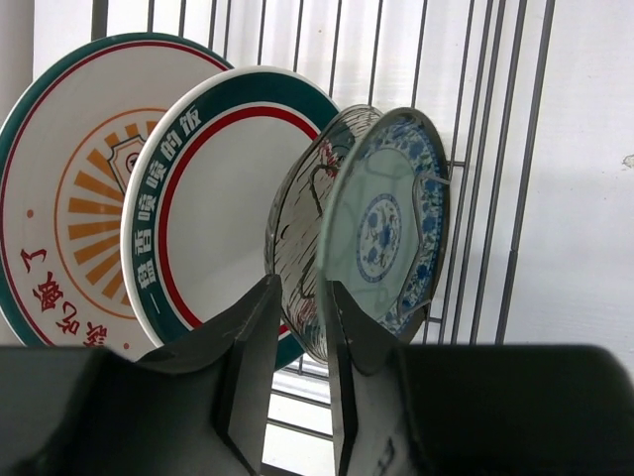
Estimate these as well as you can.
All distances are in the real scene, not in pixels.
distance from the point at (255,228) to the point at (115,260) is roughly 78 mm
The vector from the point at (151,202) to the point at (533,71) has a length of 261 mm.
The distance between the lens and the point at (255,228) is 232 mm.
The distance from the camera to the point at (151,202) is 174 mm.
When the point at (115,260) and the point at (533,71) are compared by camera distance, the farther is the point at (533,71).
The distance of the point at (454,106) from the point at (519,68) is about 48 mm.
